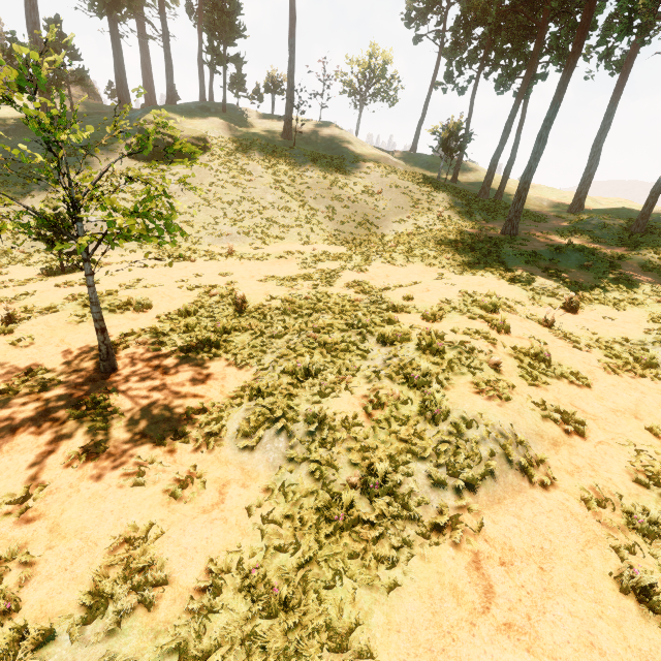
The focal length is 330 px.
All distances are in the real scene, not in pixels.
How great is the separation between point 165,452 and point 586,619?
731cm

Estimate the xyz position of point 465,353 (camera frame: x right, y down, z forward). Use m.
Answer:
(3.57, 0.62, 8.76)

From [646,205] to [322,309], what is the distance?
87.7ft

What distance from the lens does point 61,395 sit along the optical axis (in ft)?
27.9

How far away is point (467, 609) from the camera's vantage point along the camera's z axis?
13.7 feet

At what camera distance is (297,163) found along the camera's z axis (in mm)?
31734

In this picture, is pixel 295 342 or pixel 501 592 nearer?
pixel 501 592

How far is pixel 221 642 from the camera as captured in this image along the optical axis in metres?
3.94

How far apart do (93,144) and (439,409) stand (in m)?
36.8

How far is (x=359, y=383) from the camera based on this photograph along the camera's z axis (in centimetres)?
828

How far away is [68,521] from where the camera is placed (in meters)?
5.46

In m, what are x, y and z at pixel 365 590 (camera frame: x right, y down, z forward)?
(0.46, 3.48, 4.43)

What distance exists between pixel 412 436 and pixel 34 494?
22.9ft

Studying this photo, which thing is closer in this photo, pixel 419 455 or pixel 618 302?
pixel 419 455

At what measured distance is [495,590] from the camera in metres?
4.37

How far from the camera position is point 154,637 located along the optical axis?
3986 mm

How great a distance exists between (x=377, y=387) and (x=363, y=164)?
3020cm

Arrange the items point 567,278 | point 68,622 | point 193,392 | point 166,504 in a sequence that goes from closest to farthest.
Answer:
point 68,622
point 166,504
point 193,392
point 567,278

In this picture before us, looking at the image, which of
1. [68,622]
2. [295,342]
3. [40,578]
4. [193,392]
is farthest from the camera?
[295,342]

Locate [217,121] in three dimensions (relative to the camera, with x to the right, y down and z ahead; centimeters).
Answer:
(-1209, -2237, 3534)

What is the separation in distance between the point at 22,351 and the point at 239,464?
874cm

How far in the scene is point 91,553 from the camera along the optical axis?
4.99 m

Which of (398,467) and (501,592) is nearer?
(501,592)
